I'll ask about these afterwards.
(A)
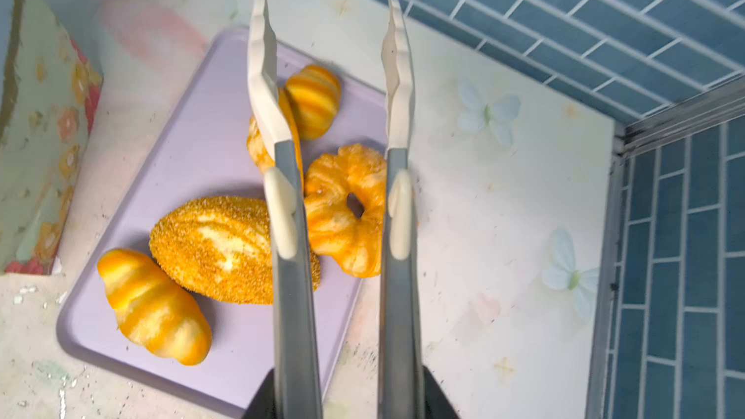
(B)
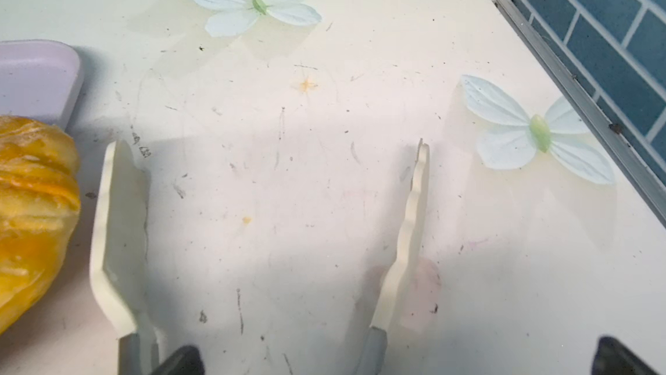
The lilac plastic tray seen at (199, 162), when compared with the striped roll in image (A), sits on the left.
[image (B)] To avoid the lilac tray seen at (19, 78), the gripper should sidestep right.
